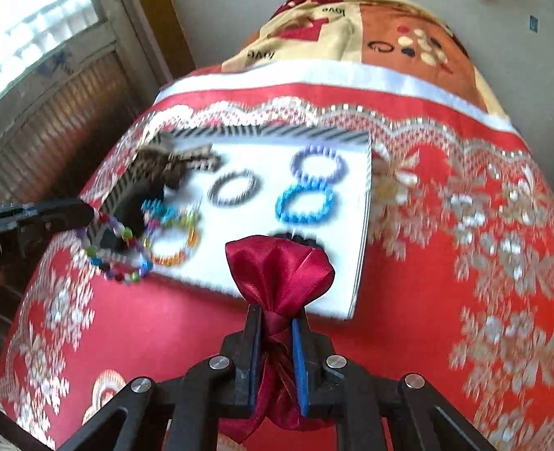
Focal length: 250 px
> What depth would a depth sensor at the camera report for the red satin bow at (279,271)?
about 11.2 cm
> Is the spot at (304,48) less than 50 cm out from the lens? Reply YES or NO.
YES
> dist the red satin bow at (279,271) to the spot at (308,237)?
about 13.3 cm
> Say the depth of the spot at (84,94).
about 43.5 cm
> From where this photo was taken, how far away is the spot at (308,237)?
about 24.1 cm
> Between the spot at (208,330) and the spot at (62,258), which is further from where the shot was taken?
the spot at (62,258)
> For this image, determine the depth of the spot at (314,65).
about 34.8 cm
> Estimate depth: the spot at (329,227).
about 25.3 cm
